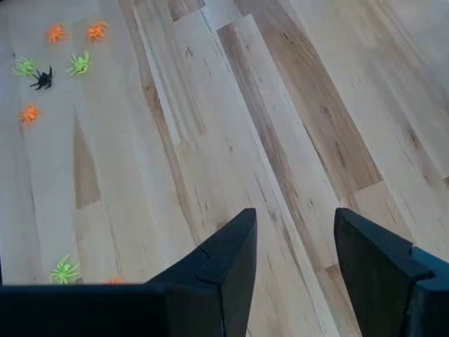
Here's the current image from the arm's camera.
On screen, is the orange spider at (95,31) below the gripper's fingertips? no
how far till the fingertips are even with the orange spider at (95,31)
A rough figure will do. about 0.33 metres
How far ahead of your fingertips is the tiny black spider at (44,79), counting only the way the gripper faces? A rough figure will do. about 0.30 metres
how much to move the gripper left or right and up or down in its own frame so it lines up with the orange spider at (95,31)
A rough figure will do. left: 0.23 metres and up: 0.09 metres
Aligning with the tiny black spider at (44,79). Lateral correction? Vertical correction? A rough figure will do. left: 0.30 metres and up: 0.03 metres
